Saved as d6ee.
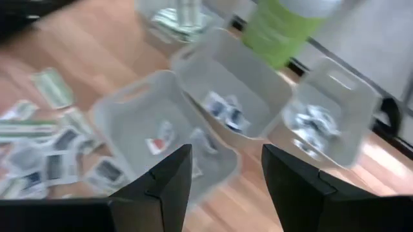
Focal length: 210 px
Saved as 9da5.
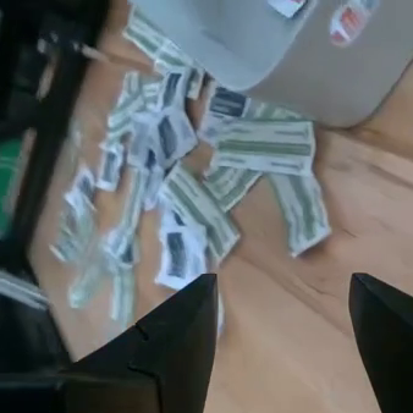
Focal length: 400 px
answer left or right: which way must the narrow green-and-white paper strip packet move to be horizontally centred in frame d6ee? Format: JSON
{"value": "right"}
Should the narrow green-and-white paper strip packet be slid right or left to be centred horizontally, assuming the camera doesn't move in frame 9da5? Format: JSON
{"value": "left"}
